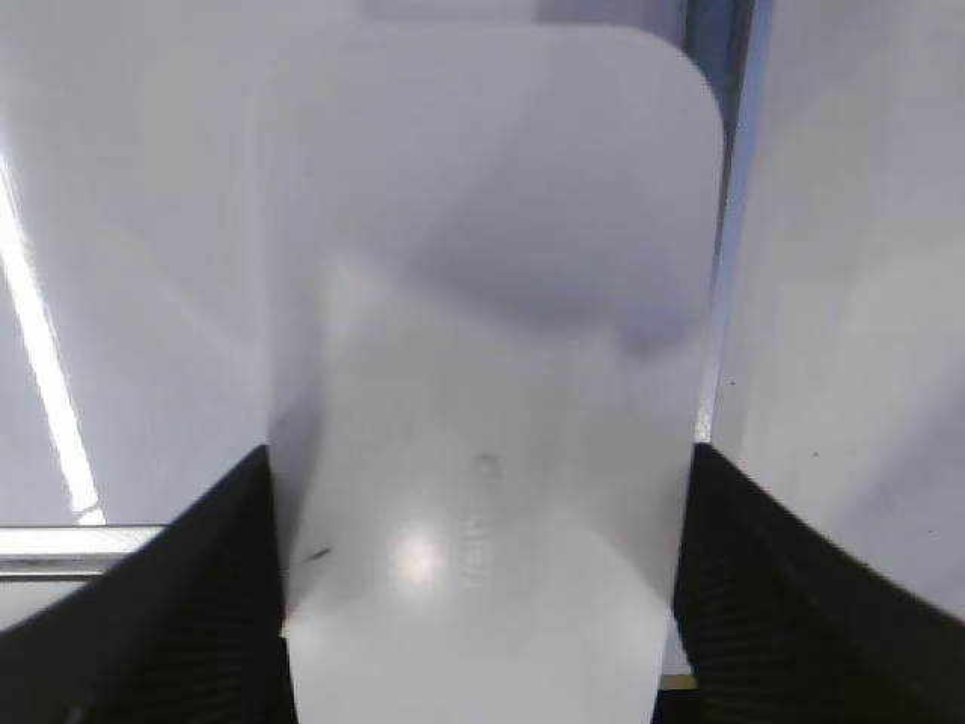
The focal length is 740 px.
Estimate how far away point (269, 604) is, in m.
0.10
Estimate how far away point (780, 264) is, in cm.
19.8
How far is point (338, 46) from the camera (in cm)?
8.6
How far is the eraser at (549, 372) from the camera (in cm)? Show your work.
Physical size ≈ 5.7 cm
Opposite edges: (275, 372), (701, 372)
Size in the image = 701 - 275 = 426 px
Depth = focal length · physical size / size in the image = 740 · 5.7 / 426 = 9.9 cm
